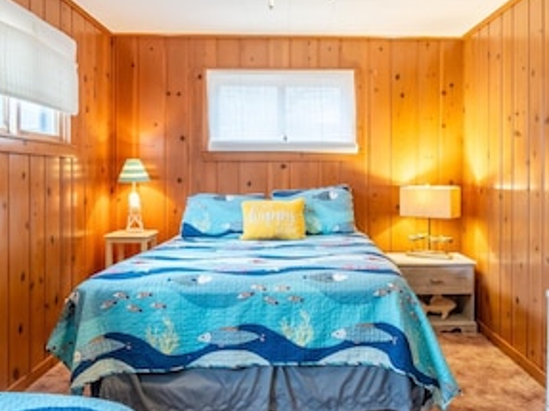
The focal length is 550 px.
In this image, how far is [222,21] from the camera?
162 inches

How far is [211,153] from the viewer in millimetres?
4579

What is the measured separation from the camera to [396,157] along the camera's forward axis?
449 cm

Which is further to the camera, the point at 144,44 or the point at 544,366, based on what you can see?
the point at 144,44

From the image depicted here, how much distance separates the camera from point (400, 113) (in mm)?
4473

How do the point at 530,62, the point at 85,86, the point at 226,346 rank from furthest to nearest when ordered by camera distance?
the point at 85,86 > the point at 530,62 > the point at 226,346

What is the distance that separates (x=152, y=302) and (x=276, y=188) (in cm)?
217

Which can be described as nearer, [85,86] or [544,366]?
[544,366]

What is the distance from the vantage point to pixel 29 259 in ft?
10.7

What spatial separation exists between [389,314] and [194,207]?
197cm

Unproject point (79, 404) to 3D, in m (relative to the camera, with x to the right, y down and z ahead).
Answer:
(-0.41, 0.42, 1.23)

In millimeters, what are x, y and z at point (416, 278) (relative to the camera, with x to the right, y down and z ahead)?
(1034, 520, 3920)

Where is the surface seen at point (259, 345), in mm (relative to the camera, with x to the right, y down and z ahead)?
(-57, 617, 2491)

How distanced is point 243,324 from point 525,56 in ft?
7.52

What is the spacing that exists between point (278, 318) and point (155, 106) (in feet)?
8.73

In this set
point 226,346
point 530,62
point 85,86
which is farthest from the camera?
point 85,86

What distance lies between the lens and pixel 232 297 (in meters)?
2.53

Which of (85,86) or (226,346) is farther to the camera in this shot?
(85,86)

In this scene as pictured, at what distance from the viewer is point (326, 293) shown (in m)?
2.52

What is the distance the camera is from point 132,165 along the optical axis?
4378 mm

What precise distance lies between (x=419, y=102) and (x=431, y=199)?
35.7 inches

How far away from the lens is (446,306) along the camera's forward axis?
155 inches

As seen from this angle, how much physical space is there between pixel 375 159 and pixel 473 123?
827 millimetres
